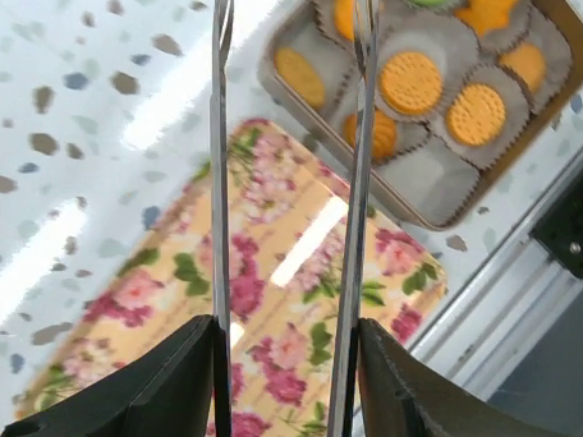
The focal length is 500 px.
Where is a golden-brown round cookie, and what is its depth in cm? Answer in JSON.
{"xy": [411, 81], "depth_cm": 37.2}
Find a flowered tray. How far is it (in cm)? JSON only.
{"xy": [288, 199], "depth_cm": 38.4}
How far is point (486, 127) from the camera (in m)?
0.393
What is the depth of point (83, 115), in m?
0.351
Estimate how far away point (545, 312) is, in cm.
44.4
